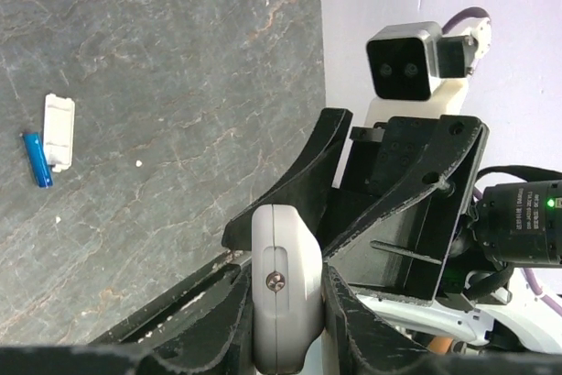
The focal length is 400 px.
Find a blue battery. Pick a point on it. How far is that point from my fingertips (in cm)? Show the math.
Where the fingertips would meet: at (291, 272), depth ≈ 14.9 cm
Blue battery: at (41, 173), depth ≈ 31.2 cm
Forward = object depth - fingertip depth = 31.2 - 14.9 = 16.3 cm
Right of the fingertips ≈ -20.2 cm
Down from the fingertips ≈ -5.7 cm
Distance = √(forward² + right² + down²) = √(16.3² + (-20.2)² + (-5.7)²) = 26.6 cm
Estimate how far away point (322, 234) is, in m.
0.247
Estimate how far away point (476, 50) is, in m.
0.235
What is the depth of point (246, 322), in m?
0.094
